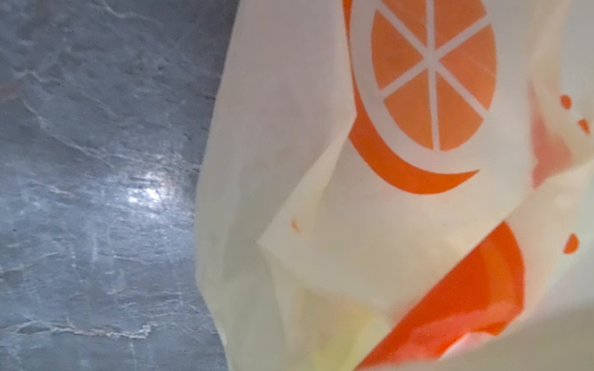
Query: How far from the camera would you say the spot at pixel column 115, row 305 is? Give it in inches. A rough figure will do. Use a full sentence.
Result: The z-distance from the camera to the spot at pixel column 115, row 305 is 5 inches.
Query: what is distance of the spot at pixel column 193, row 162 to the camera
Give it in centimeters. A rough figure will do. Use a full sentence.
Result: The range from the camera to the spot at pixel column 193, row 162 is 11 centimeters.
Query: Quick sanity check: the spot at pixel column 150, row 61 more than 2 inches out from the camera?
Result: Yes.
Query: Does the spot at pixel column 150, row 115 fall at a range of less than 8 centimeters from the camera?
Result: No.
